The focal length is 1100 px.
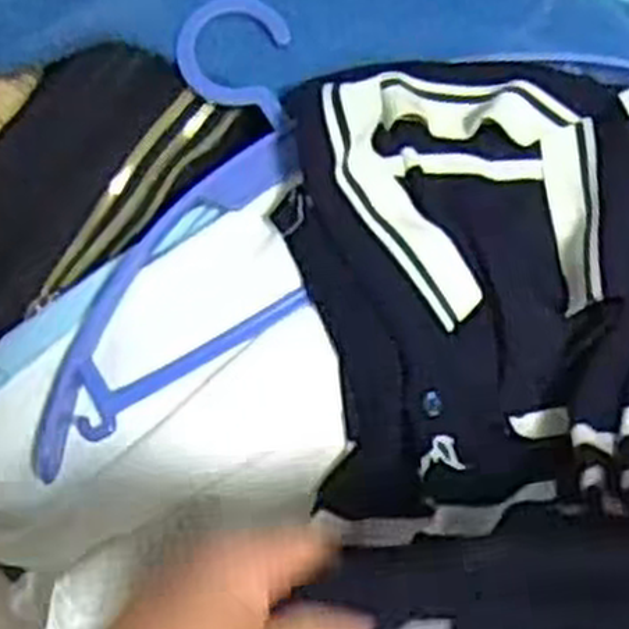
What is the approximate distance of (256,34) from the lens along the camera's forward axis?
0.62m

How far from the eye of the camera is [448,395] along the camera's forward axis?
55.6cm

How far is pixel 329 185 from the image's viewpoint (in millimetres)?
561

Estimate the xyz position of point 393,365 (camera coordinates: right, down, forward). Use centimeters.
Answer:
(4.0, 2.5, 55.8)

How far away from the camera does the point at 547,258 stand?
1.914 feet

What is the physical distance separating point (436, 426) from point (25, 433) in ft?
0.69

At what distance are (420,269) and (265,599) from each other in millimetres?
237

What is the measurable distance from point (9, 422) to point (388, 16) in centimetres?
30.8

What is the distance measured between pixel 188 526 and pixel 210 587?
0.761ft

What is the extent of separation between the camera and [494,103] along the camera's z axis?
577 mm

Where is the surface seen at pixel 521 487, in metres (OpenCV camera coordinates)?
(0.104, 0.087, 0.557)

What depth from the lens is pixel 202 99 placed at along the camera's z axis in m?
0.61

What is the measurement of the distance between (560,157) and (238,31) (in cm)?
19.3

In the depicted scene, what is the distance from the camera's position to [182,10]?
62.0cm

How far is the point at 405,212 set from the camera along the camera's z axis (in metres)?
0.57

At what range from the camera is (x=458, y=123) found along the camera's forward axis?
23.12 inches

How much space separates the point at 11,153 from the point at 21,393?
14.1cm

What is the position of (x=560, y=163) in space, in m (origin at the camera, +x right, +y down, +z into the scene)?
(0.134, -0.082, 0.594)
